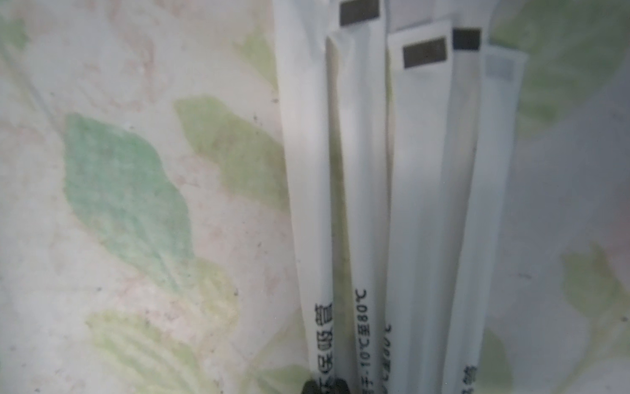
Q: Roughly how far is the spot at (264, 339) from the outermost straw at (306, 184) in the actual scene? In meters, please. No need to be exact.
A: About 0.05 m
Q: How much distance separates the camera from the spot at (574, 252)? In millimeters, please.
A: About 83 mm
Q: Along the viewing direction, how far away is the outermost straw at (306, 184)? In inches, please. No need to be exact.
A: About 3 in
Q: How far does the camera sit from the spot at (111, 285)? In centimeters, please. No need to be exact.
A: About 9 cm
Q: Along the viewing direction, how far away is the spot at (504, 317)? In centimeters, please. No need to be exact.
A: About 9 cm
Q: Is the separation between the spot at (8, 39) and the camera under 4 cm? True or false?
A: False
